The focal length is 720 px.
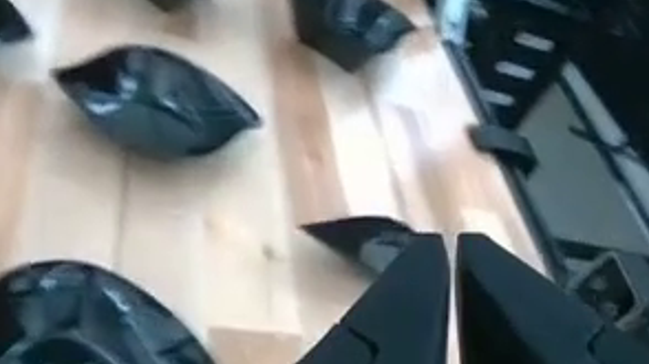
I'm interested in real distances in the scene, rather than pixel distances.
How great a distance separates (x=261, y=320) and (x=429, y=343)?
0.292m

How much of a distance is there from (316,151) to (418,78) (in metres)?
0.160

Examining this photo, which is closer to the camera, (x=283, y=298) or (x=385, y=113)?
(x=283, y=298)

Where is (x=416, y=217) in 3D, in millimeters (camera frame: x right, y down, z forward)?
(60, 22, 458)

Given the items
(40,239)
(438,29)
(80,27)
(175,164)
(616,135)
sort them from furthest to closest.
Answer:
(616,135) → (438,29) → (80,27) → (175,164) → (40,239)

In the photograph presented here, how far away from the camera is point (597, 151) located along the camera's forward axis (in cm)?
249.8

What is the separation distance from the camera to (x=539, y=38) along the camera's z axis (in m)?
0.794

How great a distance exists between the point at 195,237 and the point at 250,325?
0.185 ft

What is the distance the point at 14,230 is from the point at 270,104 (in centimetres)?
19.2

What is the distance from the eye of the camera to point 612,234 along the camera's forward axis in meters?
2.154

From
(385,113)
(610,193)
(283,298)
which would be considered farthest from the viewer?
(610,193)

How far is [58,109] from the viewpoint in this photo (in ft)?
1.315

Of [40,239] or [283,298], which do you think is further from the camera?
[283,298]

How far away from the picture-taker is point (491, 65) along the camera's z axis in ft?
2.666

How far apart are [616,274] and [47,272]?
12.16 inches

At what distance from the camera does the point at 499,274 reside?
8.8 centimetres

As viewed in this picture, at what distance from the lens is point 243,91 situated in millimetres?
479

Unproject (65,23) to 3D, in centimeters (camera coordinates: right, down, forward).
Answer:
(-16.0, -9.9, 45.5)

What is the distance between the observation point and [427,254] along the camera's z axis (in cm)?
9.5

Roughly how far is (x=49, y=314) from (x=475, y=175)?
1.058 ft

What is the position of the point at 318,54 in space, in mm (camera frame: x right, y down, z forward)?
(-3, -98, 548)

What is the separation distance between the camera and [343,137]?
0.488 m

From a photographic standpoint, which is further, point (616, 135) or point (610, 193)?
point (616, 135)
